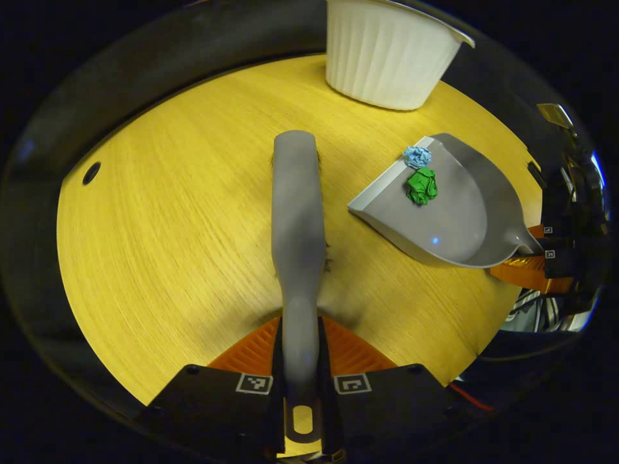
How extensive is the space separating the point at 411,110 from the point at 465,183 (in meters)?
0.17

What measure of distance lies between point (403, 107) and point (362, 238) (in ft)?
0.83

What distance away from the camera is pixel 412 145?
0.22 metres

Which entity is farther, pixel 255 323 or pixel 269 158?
pixel 269 158

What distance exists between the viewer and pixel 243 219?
16.8cm

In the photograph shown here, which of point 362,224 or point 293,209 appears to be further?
point 362,224

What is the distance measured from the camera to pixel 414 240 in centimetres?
17.5

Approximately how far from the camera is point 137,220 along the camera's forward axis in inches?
6.17

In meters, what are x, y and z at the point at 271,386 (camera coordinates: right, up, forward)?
(-0.014, -0.067, 0.057)

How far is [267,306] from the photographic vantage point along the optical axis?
5.72 inches

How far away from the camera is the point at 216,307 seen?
0.462ft

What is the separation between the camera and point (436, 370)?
5.11 inches

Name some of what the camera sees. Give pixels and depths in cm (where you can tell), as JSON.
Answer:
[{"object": "bin", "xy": [387, 57]}, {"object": "green ball", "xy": [422, 187], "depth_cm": 17.2}, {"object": "dustpan", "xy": [458, 213], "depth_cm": 18.7}, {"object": "grey broom", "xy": [295, 213], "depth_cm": 12.4}, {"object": "yellow desktop", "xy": [167, 225], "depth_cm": 15.9}, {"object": "blue ball", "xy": [417, 156], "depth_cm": 18.4}]

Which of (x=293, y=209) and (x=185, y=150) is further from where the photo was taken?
(x=185, y=150)

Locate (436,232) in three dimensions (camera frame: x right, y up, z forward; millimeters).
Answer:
(127, 0, 179)

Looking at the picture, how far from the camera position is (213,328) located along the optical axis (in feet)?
0.44

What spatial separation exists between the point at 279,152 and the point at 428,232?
0.16 m

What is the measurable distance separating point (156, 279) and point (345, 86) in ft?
1.17
